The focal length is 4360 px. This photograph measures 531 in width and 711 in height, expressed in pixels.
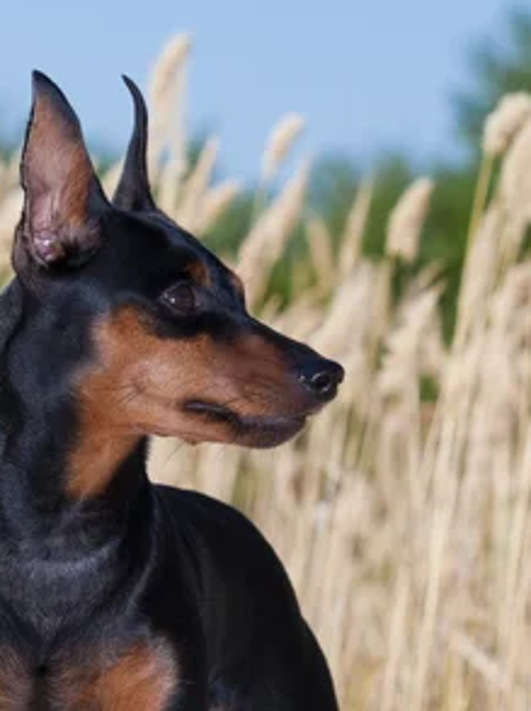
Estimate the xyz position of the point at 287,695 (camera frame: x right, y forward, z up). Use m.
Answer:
(0.03, 5.15, -0.40)

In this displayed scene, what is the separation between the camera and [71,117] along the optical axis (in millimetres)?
4506

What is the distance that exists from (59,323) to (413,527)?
14.7 ft

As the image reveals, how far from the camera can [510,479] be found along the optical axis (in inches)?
367

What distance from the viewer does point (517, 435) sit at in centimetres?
986

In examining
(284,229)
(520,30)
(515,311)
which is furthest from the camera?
(520,30)

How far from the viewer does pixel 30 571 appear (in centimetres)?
451

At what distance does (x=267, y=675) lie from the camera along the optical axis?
5172 millimetres

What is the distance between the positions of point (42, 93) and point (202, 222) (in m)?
3.67

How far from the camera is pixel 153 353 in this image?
4430mm

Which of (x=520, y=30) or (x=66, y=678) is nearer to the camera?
(x=66, y=678)

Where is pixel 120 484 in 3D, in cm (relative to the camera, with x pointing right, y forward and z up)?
(-15, 462, -14)

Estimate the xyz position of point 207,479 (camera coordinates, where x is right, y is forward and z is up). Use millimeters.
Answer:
(-116, 8730, -247)

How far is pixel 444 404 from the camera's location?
804 centimetres

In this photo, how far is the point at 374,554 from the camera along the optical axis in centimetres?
1007

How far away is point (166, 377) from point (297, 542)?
5.02m

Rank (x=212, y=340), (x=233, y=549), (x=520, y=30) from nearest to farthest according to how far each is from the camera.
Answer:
(x=212, y=340) < (x=233, y=549) < (x=520, y=30)

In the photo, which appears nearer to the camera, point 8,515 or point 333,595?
point 8,515

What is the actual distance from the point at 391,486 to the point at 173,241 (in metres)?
6.17

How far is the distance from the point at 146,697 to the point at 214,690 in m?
0.60

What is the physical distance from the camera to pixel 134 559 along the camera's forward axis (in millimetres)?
4588

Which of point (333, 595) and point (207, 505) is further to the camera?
point (333, 595)

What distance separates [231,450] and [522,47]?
71.5 ft
